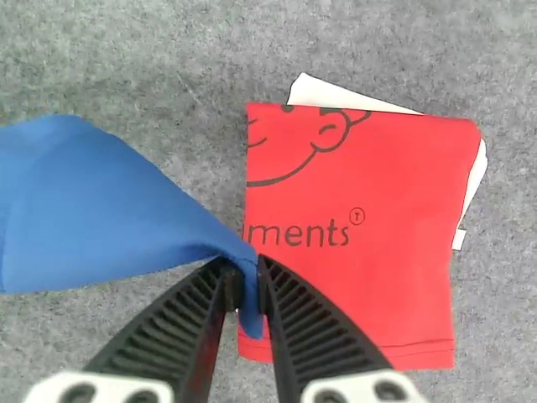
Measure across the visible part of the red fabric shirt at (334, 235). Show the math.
Actual span ~ 13.6 cm
Opposite edges: (243, 228), (450, 246)
Apparent span = sqrt((450 - 243)**2 + (246 - 228)**2) = 208 px
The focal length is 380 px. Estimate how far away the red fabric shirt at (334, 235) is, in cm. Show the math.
Distance = focal length * actual span / apparent span = 380 * 13.6 / 208 = 24.8 cm
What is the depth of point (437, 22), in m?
0.271
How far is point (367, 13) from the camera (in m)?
0.261
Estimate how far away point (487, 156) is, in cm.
29.2
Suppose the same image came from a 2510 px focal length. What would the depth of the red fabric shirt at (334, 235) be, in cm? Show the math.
Distance = focal length * actual span / apparent span = 2510 * 13.6 / 208 = 164.1 cm
